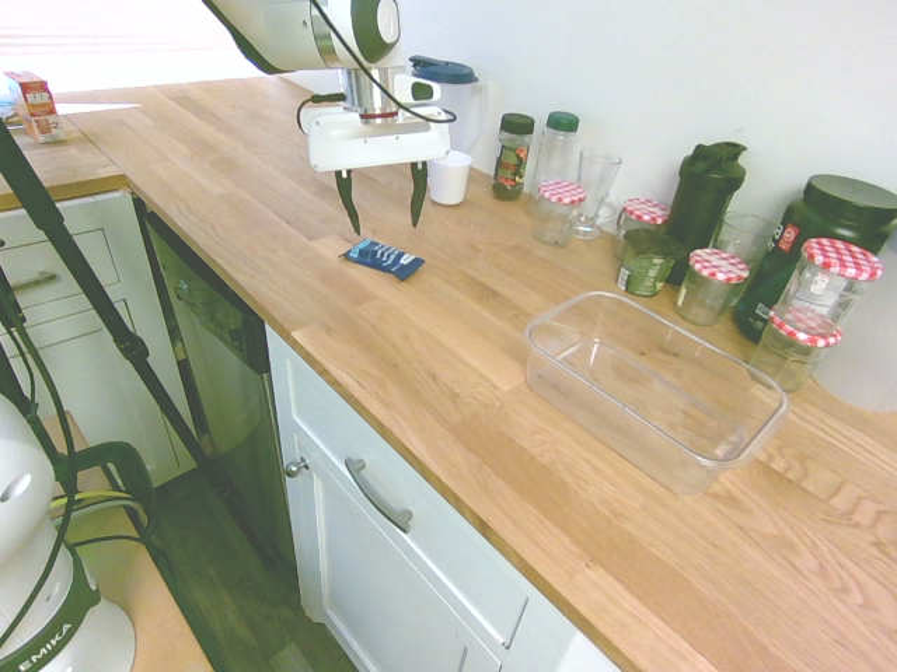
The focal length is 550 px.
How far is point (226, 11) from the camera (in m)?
0.551
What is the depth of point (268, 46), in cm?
60.5
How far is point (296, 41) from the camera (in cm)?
59.5
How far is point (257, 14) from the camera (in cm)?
58.3
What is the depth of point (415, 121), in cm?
74.8
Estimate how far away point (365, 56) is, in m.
0.604
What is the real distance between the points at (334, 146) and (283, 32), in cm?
16.1
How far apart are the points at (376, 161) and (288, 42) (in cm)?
19.3
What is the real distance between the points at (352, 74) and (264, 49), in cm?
11.5
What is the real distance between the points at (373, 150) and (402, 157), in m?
0.042
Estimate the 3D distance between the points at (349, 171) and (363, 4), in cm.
22.7
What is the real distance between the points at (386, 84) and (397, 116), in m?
0.051
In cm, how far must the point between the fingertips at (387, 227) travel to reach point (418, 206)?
5.7
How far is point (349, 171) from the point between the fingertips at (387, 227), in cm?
10.2
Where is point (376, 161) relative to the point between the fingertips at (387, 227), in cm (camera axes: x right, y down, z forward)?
-0.8, -7.8, -6.6
